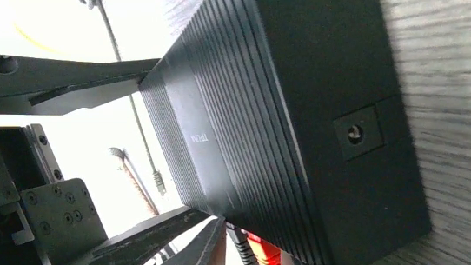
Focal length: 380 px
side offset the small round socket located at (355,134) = 2.2 cm to the right
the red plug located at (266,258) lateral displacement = 0.5 cm to the right
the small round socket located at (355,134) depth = 7.7 cm
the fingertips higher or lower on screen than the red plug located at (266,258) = higher
